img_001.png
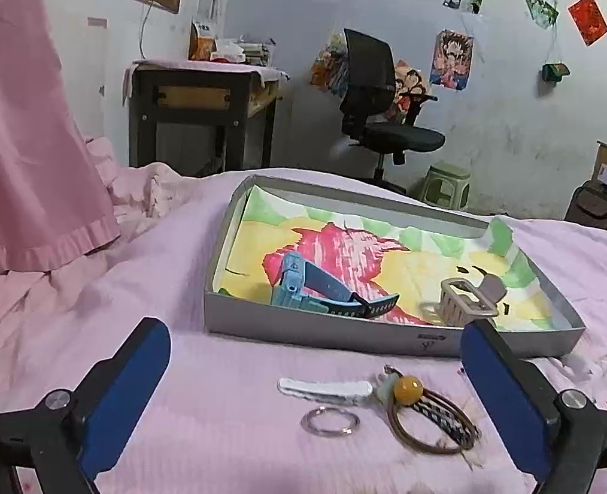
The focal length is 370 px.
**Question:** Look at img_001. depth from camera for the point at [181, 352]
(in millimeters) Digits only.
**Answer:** 229

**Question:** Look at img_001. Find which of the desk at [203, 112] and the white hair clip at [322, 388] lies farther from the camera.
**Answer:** desk

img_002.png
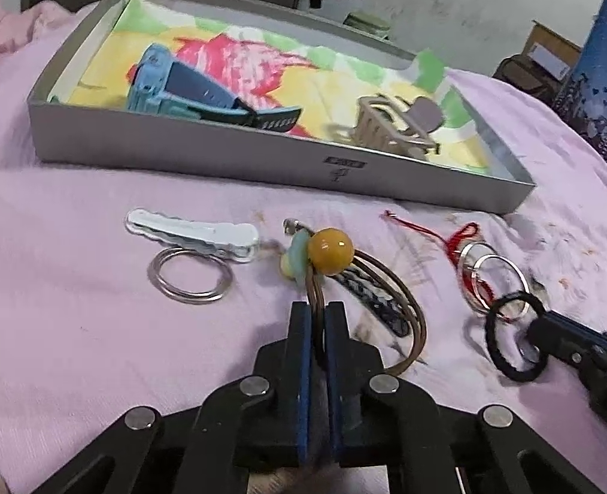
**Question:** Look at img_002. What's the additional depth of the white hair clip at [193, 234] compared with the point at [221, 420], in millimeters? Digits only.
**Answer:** 81

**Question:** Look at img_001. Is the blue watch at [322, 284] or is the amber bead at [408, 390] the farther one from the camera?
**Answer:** blue watch

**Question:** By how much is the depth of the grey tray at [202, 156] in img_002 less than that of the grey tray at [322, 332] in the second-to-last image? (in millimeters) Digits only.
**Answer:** 82

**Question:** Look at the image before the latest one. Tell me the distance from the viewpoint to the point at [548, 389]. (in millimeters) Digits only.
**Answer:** 67

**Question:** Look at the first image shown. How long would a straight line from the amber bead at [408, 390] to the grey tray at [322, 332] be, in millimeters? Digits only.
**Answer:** 73

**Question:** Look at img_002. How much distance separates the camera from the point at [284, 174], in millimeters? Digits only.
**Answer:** 188

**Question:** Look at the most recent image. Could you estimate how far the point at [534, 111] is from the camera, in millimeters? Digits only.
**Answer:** 541

